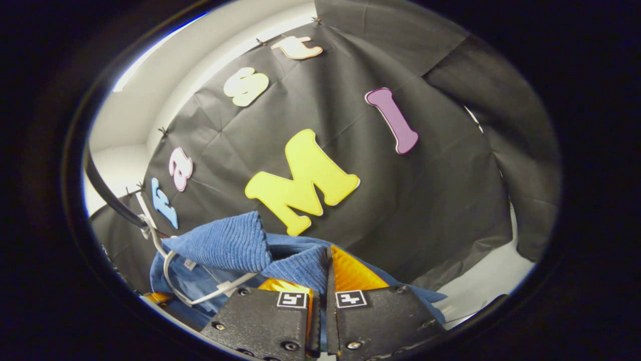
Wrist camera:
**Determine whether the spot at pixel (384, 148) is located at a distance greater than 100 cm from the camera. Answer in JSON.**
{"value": false}

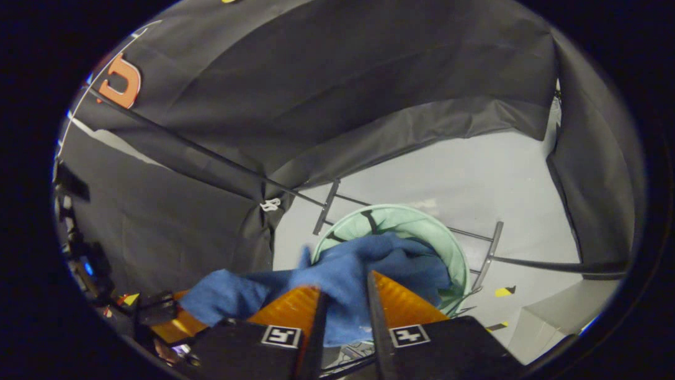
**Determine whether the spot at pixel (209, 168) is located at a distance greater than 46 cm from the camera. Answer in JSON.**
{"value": true}

